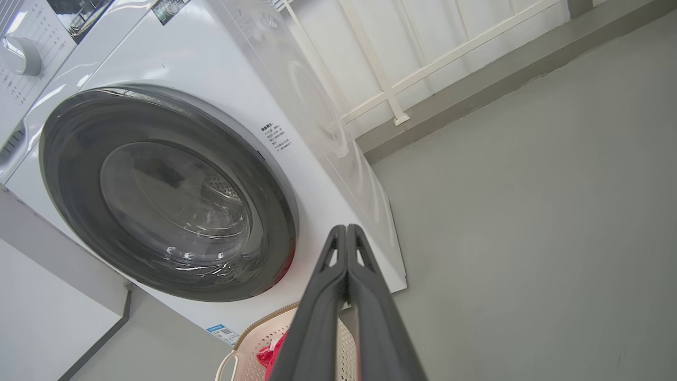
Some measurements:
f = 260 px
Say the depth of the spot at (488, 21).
107.0cm
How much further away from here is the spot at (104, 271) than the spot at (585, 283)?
111.1cm
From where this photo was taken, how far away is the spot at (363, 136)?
128.8cm
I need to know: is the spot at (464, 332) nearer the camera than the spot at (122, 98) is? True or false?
False
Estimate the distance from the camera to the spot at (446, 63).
109.7cm
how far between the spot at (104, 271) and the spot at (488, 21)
242.4cm
